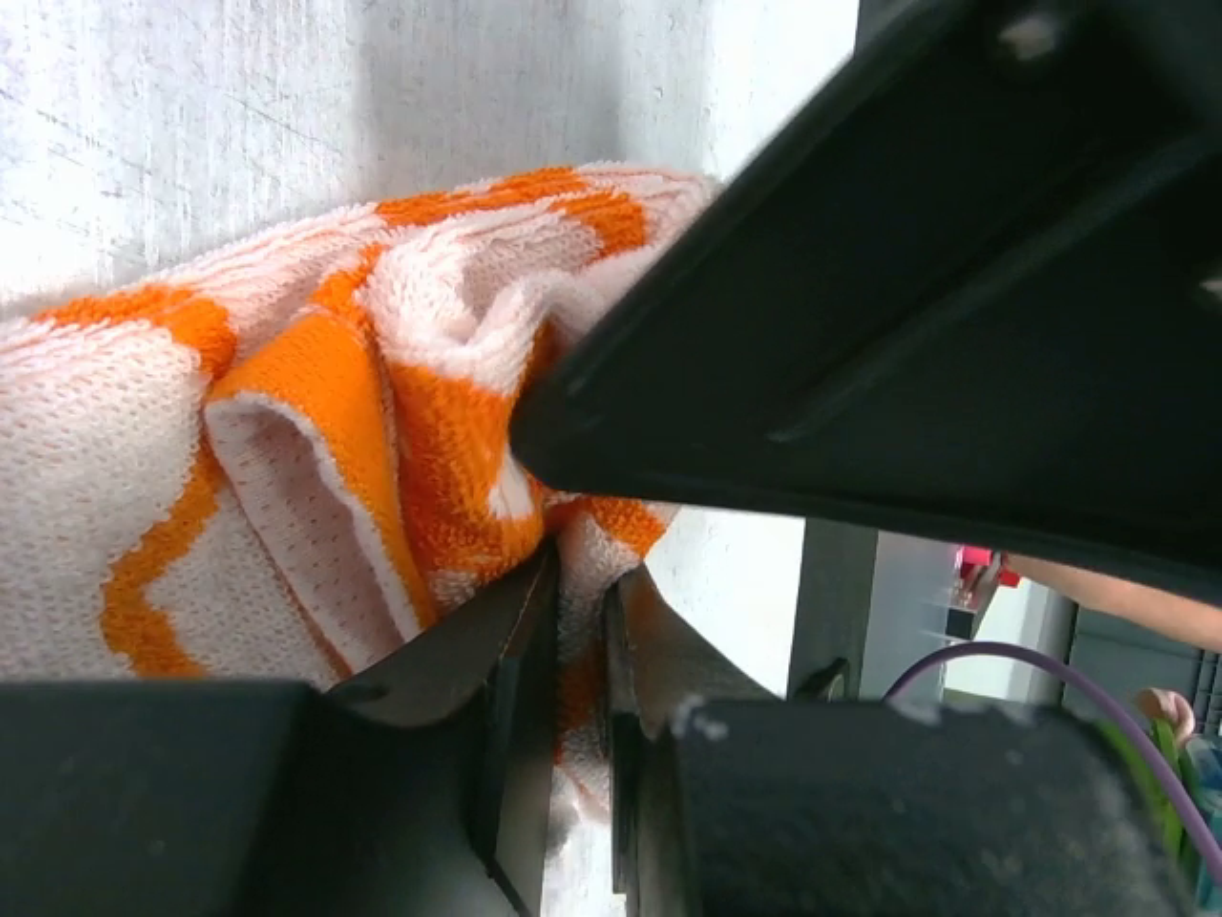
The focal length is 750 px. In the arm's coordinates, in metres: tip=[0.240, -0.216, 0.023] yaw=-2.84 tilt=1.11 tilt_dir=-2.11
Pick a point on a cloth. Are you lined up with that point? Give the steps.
Cloth: at (260, 476)
Where the gripper would land if lowered straight down: (521, 538)
Offset right in the image ~ -0.063 m
Offset up in the image ~ 0.029 m
Image right, in the arm's axes = (cos(yaw), sin(yaw)) = (cos(-2.84), sin(-2.84)) = (-0.955, -0.297)
Image up, in the arm's axes = (-sin(yaw), cos(yaw)) = (0.297, -0.955)
Move = offset right * image right + offset up * image up = -0.063 * (-0.955, -0.297) + 0.029 * (0.297, -0.955) = (0.069, -0.009) m
Target = tip + move = (0.240, -0.216) + (0.069, -0.009) = (0.309, -0.225) m
Length of the move = sqrt(0.069**2 + (-0.009)**2) = 0.070 m
Lined up (within 0.02 m)? 0.070 >= 0.02, so no
